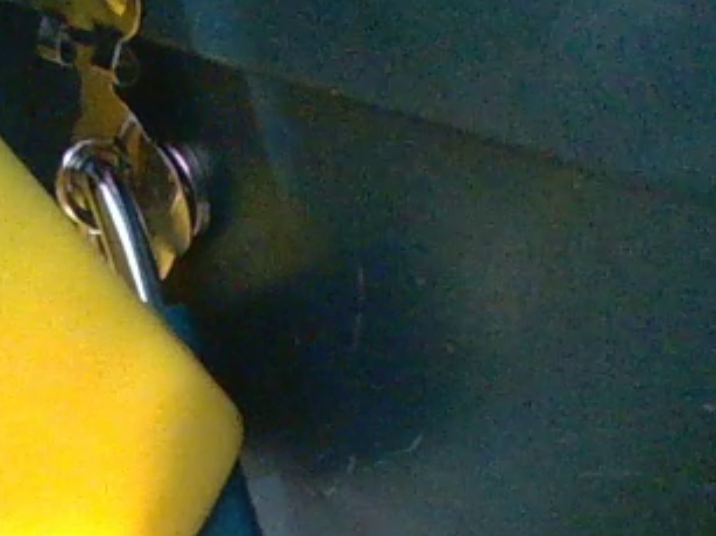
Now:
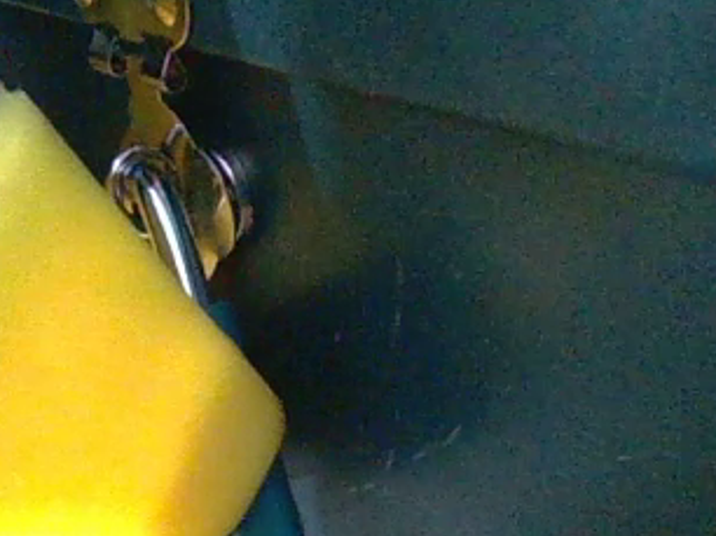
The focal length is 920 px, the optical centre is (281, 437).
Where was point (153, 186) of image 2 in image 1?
[105, 182]
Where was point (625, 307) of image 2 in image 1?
[591, 325]
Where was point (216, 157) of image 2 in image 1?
[171, 152]
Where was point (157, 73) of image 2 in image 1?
[108, 64]
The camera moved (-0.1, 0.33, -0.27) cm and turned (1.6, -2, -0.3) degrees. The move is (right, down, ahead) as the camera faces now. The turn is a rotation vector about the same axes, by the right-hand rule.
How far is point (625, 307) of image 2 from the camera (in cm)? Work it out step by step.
In image 1: (591, 325)
Lens distortion: small
Corrected for the turn = (591, 325) rotated by (-1.6, 2, 0.3) degrees = (627, 351)
Parallax in y = 351 − 307 = 44 px
Pixels from centre = 351 − 437 = -86 px
Depth = (focal length × move down − pixels from centre × move ahead) / parallax = (920 × 0.33 − (-86) × (-0.27)) / 44 = (303.6 − 23.22) / 44 = 280.38 / 44 = 6.4 cm
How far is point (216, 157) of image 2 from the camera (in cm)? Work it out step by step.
In image 1: (171, 152)
Lens distortion: small
Corrected for the turn = (171, 152) rotated by (-1.6, 2, 0.3) degrees = (206, 180)
Parallax in y = 180 − 157 = 23 px
Pixels from centre = 180 − 437 = -257 px
Depth = (focal length × move down − pixels from centre × move ahead) / parallax = (920 × 0.33 − (-257) × (-0.27)) / 23 = (303.6 − 69.39) / 23 = 234.21 / 23 = 10.2 cm
